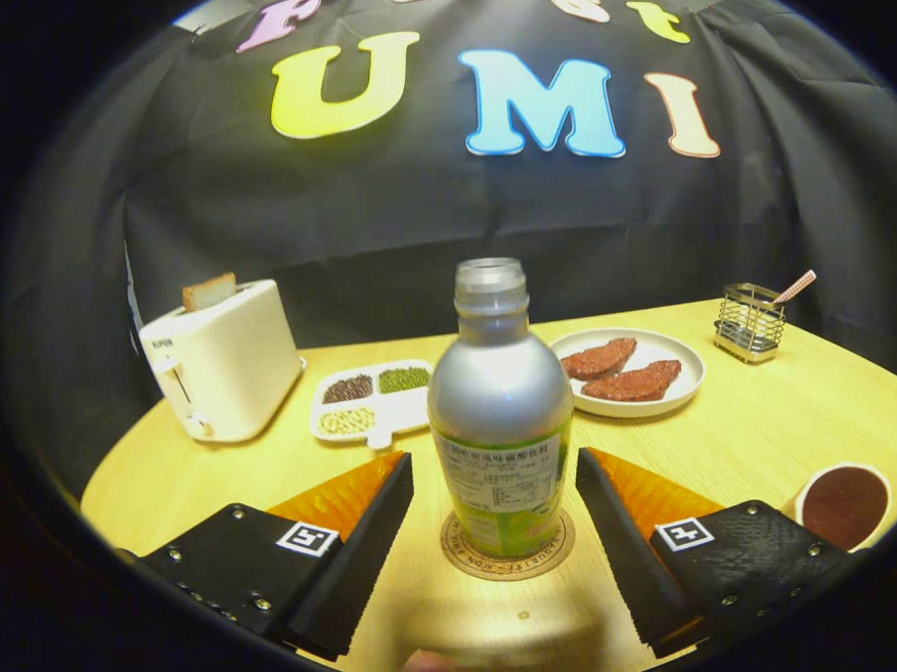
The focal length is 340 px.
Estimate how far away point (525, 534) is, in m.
0.14
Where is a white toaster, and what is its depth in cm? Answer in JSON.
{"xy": [224, 358], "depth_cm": 24.5}
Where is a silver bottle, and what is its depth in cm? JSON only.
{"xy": [500, 409], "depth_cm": 10.6}
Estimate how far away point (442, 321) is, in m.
0.63
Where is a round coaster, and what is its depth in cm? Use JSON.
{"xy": [508, 570], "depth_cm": 14.9}
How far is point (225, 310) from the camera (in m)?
0.26
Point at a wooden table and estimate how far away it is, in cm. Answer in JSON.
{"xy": [771, 424], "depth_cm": 24.0}
